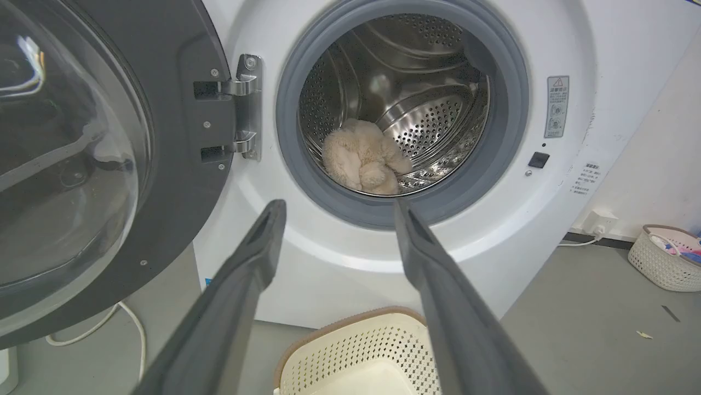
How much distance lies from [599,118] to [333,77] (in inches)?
21.30

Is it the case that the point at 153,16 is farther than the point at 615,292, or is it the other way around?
the point at 615,292

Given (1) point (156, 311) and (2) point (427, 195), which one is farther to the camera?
(1) point (156, 311)

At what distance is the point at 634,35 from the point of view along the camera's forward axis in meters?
0.273

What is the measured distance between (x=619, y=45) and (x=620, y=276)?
3.533 feet

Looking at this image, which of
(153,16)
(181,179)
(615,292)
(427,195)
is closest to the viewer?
(153,16)

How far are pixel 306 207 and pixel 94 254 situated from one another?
26.2cm

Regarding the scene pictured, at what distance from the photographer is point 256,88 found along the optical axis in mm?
344

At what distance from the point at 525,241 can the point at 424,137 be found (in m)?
0.424

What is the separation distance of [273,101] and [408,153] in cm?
52.0

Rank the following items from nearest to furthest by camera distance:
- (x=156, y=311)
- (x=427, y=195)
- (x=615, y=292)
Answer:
(x=427, y=195) < (x=156, y=311) < (x=615, y=292)

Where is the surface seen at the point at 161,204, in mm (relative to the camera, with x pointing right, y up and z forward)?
(-213, -16, 307)

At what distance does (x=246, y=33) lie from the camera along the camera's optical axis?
0.314m

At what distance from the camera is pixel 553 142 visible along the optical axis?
14.15 inches

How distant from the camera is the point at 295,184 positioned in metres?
0.420

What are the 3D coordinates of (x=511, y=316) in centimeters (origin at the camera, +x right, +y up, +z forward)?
(45.2, -34.4, 71.4)

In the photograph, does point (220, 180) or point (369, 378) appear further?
point (369, 378)

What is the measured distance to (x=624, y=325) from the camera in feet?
2.445

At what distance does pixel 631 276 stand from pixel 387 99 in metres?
1.135

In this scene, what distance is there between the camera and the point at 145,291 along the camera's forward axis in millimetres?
615

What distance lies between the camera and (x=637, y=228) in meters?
1.050

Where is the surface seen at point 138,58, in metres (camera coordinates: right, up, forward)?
(-0.185, 0.118, 0.233)

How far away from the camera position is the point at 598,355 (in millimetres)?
651
